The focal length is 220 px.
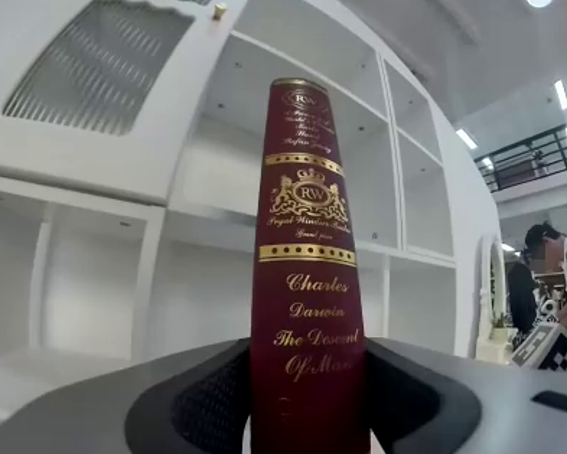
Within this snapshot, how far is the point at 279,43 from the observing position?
1.853 feet

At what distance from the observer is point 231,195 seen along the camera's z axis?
51.6 centimetres

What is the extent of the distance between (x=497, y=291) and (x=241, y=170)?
1.950m

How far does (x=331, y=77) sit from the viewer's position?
65.9 cm

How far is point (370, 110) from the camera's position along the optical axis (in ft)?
1.423

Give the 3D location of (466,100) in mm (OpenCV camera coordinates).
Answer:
(4156, -2997, 3605)

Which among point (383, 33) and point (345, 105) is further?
point (383, 33)

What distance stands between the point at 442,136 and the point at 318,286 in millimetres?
1789

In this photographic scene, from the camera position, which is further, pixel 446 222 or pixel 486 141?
pixel 486 141

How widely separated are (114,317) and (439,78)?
19.095 ft

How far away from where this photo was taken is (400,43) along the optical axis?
9.991ft

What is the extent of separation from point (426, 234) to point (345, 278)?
66.1 cm

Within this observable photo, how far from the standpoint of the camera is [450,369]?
0.181 feet

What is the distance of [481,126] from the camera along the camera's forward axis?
3.819 m

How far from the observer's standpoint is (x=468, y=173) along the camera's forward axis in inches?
56.61

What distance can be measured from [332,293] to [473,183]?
216.5 cm

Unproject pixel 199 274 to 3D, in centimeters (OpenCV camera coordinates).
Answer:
(-19.8, 11.1, 49.4)

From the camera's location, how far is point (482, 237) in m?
1.339

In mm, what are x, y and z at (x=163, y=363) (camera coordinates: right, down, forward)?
(-49, 54, 74)

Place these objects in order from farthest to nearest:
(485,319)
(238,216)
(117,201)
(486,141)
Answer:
(486,141), (485,319), (238,216), (117,201)

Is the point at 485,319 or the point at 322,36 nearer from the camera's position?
the point at 322,36

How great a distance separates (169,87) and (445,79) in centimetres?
562.7

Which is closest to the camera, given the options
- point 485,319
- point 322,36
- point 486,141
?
point 322,36
